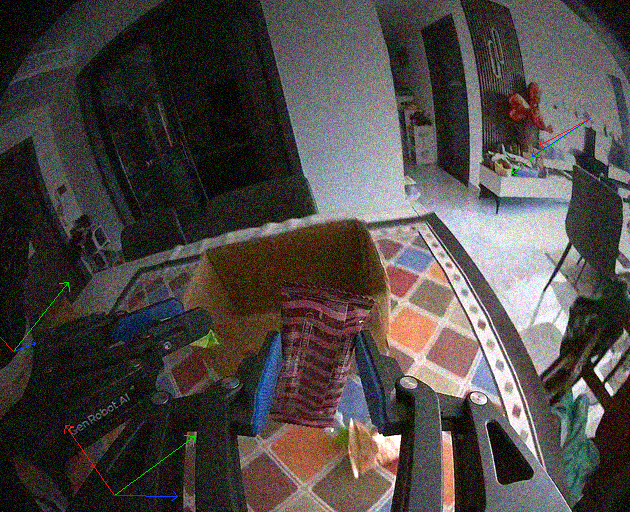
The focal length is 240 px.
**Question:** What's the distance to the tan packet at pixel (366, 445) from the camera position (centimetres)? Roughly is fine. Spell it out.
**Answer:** twenty centimetres

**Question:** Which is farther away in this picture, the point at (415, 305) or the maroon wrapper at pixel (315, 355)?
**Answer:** the point at (415, 305)

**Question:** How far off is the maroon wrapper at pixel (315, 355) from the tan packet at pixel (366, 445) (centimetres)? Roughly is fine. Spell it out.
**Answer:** sixteen centimetres

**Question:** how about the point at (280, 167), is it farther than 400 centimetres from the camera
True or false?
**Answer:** false

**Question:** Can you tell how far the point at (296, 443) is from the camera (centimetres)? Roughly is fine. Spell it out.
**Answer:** twenty-four centimetres

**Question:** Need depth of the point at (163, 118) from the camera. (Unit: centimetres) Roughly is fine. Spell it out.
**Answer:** one hundred fifteen centimetres

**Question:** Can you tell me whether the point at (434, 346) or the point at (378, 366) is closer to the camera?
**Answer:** the point at (378, 366)

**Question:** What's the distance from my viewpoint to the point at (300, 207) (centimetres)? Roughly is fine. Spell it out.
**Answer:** seventy-two centimetres

